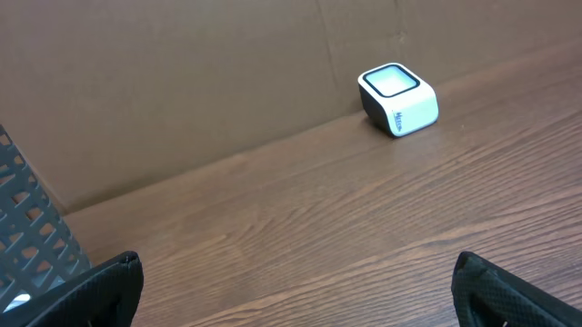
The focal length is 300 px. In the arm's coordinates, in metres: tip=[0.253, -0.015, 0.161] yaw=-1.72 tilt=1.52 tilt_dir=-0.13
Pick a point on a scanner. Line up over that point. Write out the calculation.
Scanner: at (397, 98)
Spot straight below the gripper: below the picture
Error right in the picture ≈ 0.143 m
Error up in the picture ≈ 0.400 m
Picture right, in the arm's axes = (cos(yaw), sin(yaw)) = (cos(-1.72), sin(-1.72)) = (-0.149, -0.989)
Picture up, in the arm's axes = (-sin(yaw), cos(yaw)) = (0.989, -0.149)
Move = error right × picture right + error up × picture up = 0.143 × (-0.149, -0.989) + 0.400 × (0.989, -0.149) = (0.374, -0.201) m
Goal = tip + move = (0.253, -0.015) + (0.374, -0.201) = (0.627, -0.216) m
Distance to move = √(0.374² + (-0.201)²) = 0.425 m
Lined up to begin with (within 0.02 m)? 0.425 ≥ 0.02, so no
